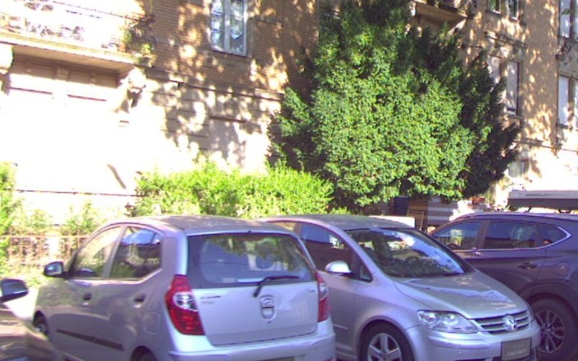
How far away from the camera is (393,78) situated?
662 inches

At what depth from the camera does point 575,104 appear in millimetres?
29008

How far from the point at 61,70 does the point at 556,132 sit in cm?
1981

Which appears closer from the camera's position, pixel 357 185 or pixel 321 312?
pixel 321 312

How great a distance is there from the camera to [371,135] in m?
16.9

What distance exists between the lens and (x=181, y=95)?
728 inches

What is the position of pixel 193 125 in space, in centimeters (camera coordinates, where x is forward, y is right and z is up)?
(1866, -238, 134)

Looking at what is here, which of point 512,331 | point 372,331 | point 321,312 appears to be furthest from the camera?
point 372,331

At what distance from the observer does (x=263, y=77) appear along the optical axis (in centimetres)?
2001

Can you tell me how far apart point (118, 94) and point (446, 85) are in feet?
25.7

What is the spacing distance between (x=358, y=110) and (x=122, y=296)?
11899 millimetres

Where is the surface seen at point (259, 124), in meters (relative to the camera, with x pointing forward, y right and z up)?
(19.83, -0.78, 1.47)

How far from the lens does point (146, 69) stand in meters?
17.5

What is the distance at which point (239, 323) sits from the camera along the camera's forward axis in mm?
5278

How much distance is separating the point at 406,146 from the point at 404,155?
0.39m

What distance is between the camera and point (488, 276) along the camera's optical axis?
6.90 metres

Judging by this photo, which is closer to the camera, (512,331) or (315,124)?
(512,331)

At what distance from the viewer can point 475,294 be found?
6353mm

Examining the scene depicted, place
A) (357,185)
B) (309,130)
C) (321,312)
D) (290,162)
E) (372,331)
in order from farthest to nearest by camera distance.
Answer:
(290,162), (309,130), (357,185), (372,331), (321,312)

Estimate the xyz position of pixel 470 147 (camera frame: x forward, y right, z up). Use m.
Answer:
(18.13, 4.70, 0.82)

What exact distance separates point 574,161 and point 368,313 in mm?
25100

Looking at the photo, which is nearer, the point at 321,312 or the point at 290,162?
the point at 321,312

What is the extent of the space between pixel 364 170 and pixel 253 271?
12232 millimetres
